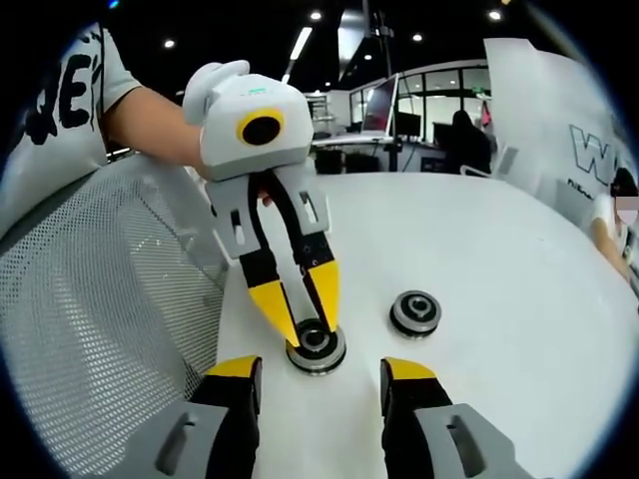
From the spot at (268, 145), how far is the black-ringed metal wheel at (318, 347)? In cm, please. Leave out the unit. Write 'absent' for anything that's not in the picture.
13.5
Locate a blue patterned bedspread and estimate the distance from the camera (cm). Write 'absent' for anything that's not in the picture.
absent
